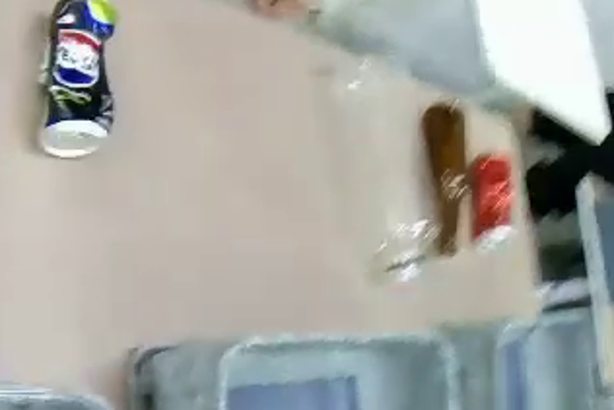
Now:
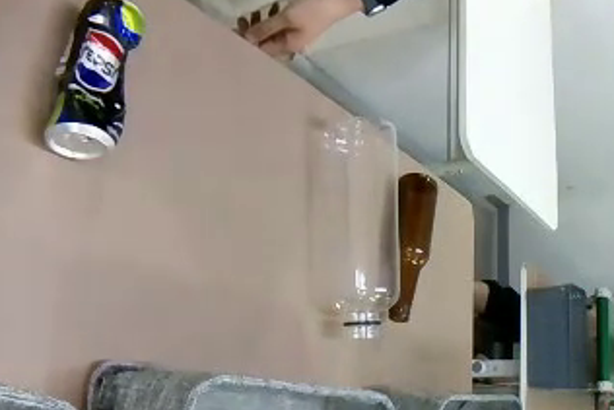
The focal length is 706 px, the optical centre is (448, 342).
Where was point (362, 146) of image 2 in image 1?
[375, 88]
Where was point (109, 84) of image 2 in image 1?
[92, 78]
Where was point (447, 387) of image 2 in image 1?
[515, 315]
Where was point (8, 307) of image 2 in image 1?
[31, 313]
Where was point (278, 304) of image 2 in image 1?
[315, 259]
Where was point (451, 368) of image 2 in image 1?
[517, 293]
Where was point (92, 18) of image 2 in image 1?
[61, 20]
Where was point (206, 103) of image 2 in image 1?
[201, 76]
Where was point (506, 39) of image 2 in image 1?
out of view
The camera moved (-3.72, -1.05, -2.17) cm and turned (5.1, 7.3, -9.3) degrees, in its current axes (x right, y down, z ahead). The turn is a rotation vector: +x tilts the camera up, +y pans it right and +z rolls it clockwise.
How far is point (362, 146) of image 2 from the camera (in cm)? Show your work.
Same point in image 1: (375, 88)
Lens distortion: too large to triangulate
Estimated depth ~ 82.9 cm
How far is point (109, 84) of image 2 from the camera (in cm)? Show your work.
Same point in image 1: (92, 78)
Lens distortion: too large to triangulate
Estimated depth ~ 42.7 cm
